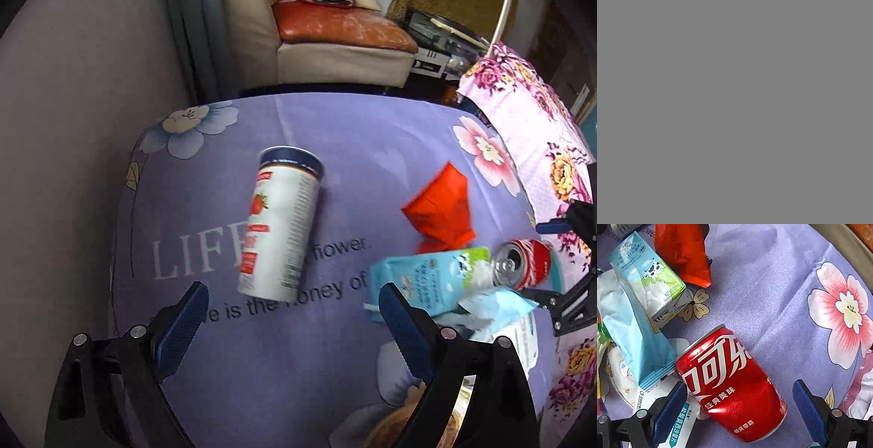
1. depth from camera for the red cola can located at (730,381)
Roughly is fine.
~4 inches
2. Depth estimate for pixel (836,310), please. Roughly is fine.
~7 inches
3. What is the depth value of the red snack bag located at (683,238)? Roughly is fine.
~5 inches
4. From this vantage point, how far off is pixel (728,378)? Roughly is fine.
~4 inches
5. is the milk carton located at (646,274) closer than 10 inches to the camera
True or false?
true
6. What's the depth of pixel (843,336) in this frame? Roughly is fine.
~7 inches
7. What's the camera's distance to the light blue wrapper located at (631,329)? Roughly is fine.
~4 inches
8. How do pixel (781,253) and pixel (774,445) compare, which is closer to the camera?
pixel (774,445)
